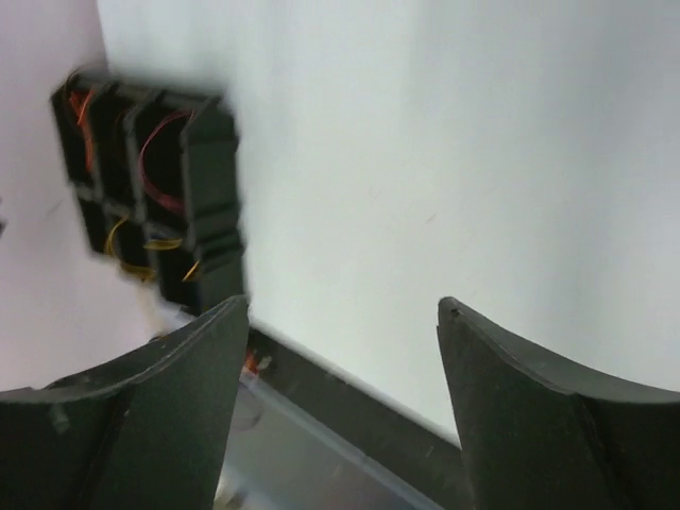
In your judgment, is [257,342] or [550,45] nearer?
[550,45]

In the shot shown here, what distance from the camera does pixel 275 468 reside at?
74.3 cm

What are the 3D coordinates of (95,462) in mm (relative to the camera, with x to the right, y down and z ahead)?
(-38, 31, 62)

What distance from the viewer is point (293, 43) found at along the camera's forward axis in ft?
1.358

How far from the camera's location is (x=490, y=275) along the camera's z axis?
1.200 feet

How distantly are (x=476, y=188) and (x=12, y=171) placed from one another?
27.17 inches

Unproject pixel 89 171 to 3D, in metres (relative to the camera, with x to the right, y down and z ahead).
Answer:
(-0.431, -0.145, 0.695)

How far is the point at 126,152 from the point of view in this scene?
2.058 feet

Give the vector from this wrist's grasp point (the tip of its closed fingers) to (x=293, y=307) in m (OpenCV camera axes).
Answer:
(-0.067, 0.050, 0.407)

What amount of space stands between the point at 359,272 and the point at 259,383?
0.324 m

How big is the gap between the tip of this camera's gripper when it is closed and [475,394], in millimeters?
58

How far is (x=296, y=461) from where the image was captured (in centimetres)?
68.7

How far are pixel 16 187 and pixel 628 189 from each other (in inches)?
31.51

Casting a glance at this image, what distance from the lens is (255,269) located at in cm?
58.2

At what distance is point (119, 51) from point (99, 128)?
12.5 centimetres

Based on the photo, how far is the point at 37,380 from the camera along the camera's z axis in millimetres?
764

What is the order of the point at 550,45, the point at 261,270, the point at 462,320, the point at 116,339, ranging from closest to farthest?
the point at 462,320 < the point at 550,45 < the point at 261,270 < the point at 116,339

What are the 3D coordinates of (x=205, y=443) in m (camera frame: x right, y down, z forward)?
(-0.036, 0.048, 0.107)

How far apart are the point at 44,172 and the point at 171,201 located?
0.945 feet

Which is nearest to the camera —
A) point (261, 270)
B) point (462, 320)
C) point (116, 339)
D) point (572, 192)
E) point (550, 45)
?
point (462, 320)

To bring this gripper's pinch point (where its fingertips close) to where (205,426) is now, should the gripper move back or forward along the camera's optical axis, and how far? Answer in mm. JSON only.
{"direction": "back", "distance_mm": 42}

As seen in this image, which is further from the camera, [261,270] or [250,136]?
[261,270]

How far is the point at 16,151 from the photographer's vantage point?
2.068ft

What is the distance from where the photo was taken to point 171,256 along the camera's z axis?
0.610 metres

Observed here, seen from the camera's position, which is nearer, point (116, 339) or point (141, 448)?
point (141, 448)

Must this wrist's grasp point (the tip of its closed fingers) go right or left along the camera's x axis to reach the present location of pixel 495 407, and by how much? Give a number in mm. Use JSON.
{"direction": "right", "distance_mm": 35}

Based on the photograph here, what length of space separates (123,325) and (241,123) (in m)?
0.590
